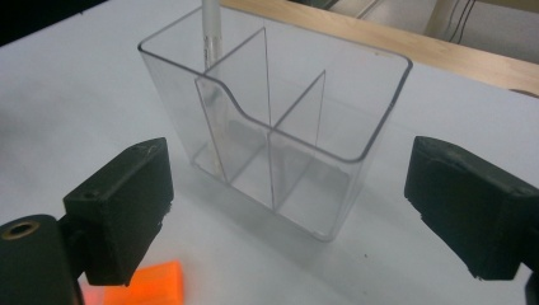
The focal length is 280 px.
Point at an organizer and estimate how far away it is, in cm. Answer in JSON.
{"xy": [245, 136], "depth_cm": 14.1}
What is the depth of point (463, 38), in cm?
158.7
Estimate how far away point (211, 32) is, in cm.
16.9
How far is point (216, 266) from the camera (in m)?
0.170
